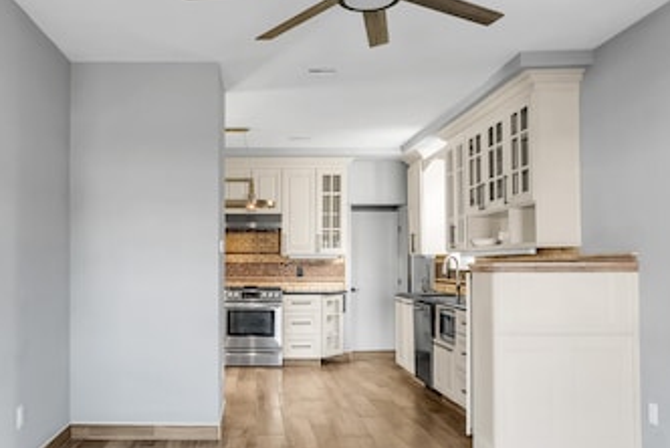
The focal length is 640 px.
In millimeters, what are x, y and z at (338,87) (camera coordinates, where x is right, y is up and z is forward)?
(-5, 1052, 5269)

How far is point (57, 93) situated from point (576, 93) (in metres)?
3.40

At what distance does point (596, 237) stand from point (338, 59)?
2057 millimetres

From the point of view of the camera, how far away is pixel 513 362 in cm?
374

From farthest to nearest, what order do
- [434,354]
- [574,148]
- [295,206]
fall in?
[295,206] → [434,354] → [574,148]

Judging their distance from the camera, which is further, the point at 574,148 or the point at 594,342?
the point at 574,148

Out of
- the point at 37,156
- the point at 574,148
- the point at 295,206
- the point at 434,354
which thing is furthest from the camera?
the point at 295,206

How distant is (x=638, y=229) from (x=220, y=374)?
2.70 m

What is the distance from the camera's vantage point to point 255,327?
745 cm

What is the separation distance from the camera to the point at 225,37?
395 cm

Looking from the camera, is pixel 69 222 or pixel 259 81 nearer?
pixel 69 222

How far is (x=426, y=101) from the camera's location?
5809 mm

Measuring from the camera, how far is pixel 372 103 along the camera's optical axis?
5799 mm

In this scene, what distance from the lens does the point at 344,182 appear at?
317 inches

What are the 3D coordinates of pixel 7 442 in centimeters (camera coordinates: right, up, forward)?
(-165, -109, 293)

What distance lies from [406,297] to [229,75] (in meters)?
3.62

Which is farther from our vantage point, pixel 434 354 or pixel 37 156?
pixel 434 354

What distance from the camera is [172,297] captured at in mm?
4161

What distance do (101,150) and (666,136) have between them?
3.34 m

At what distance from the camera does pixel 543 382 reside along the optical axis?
3.75 m

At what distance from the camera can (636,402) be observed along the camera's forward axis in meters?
3.83

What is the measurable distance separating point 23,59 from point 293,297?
485cm

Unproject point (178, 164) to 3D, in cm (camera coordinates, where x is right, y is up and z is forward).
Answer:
(-106, 39, 426)
